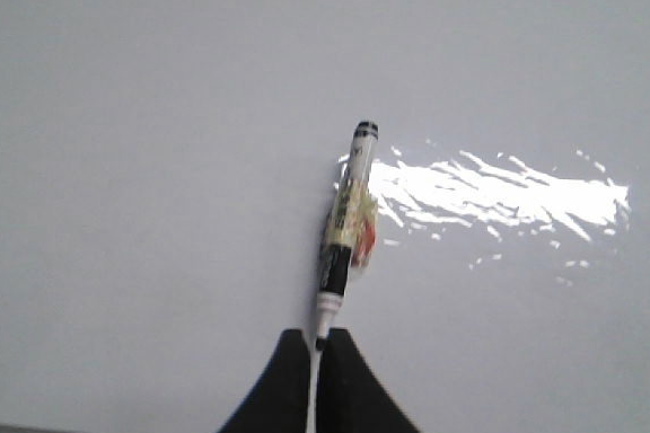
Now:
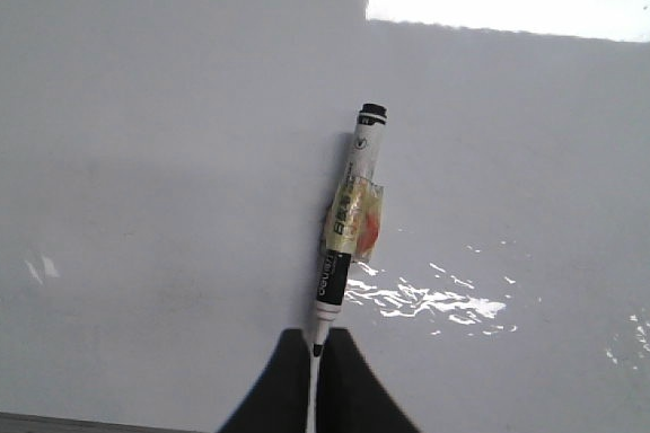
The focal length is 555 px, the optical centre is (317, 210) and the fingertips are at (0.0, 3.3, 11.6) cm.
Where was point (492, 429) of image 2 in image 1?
out of view
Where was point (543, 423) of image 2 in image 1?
out of view
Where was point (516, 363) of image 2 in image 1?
[516, 370]
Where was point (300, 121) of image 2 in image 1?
[302, 147]
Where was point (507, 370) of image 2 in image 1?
[508, 377]
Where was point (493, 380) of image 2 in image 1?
[495, 388]
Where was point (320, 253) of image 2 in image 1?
[320, 258]
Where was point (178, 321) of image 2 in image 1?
[180, 326]
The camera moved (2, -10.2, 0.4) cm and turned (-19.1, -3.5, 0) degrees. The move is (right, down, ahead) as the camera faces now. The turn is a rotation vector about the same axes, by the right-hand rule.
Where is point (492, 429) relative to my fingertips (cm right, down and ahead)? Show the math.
Match in image 1: out of view, so can't triangulate
Estimated depth ≈ 31.0 cm
Right of the camera ≈ 9.6 cm
Down from the camera ≈ 12.1 cm
From the fingertips = (right, down, depth) − fingertips = (9.6, 12.1, 31.0) − (0.0, 3.3, 11.6) = (9.6, 8.8, 19.4) cm
Between the fingers? no
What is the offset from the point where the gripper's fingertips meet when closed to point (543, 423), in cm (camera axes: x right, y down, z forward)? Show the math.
Match in image 1: out of view, so can't triangulate
Estimated depth ≈ 31.2 cm
Right of the camera ≈ 12.5 cm
Down from the camera ≈ 11.8 cm
From the fingertips = (right, down, depth) − fingertips = (12.5, 11.8, 31.2) − (0.0, 3.3, 11.6) = (12.5, 8.5, 19.6) cm
Between the fingers? no
